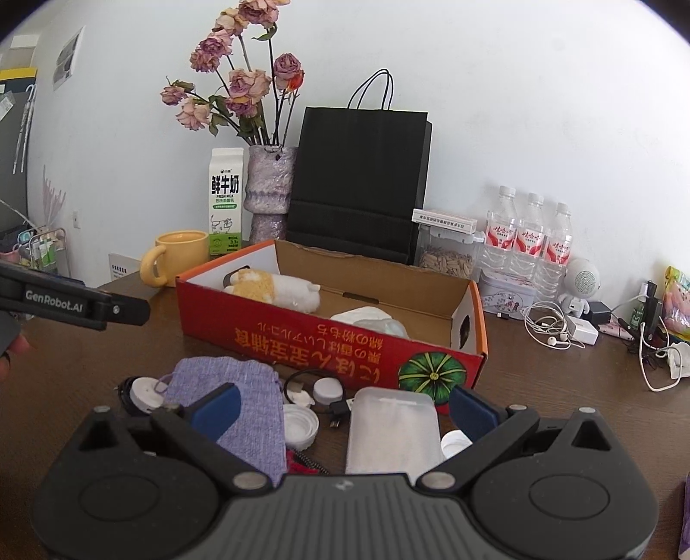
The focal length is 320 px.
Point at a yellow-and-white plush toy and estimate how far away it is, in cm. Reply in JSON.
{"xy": [288, 292], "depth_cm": 39.9}
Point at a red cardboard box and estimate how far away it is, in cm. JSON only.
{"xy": [439, 308], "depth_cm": 46.8}
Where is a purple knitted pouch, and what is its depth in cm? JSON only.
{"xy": [255, 438], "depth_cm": 17.7}
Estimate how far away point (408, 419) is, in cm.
20.4
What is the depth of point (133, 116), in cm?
80.8
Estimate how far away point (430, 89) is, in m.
0.532
